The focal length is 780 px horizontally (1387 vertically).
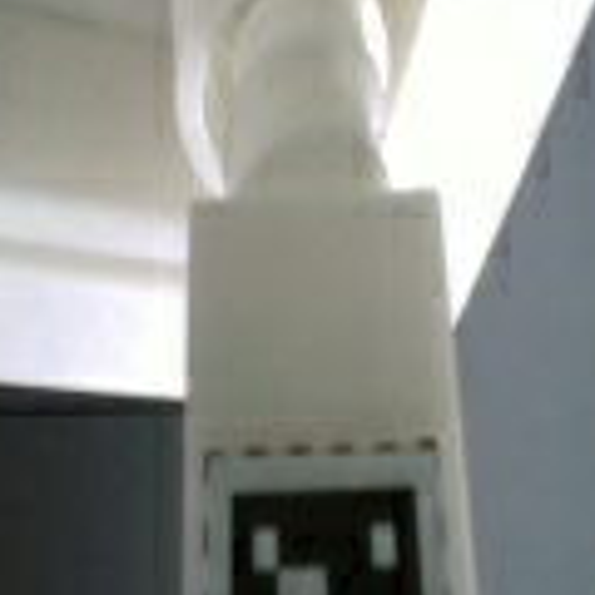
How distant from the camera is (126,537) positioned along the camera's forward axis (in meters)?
0.239

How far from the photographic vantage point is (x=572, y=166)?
19.1 centimetres

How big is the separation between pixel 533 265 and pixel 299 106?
128 millimetres

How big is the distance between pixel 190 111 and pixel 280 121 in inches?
1.31

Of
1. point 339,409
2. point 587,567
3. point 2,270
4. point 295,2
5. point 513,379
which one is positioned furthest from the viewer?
point 587,567

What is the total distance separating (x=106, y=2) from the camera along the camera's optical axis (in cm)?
14.5

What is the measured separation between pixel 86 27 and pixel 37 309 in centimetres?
3.1

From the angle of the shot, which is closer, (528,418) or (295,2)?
(295,2)

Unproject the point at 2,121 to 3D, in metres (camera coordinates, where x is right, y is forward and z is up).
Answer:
(-0.050, 0.133, 0.017)

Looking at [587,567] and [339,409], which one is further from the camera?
[587,567]

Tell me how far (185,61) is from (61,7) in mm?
37

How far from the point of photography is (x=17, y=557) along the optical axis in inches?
9.30

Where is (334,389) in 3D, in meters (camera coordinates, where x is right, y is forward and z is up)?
(0.004, 0.082, -0.005)

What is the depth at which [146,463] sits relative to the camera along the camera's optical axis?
222 millimetres

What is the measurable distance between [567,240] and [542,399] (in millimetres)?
41

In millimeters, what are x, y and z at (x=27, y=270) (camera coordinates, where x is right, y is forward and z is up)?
(-47, 136, 3)

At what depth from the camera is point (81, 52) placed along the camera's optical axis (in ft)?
0.472

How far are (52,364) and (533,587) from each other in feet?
0.677

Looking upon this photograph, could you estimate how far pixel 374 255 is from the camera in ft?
0.284

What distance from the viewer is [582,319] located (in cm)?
22.0

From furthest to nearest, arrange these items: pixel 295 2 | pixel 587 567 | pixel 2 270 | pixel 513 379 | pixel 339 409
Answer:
pixel 587 567, pixel 513 379, pixel 2 270, pixel 295 2, pixel 339 409

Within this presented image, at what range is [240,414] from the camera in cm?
8.1

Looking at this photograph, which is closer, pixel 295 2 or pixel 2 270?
pixel 295 2
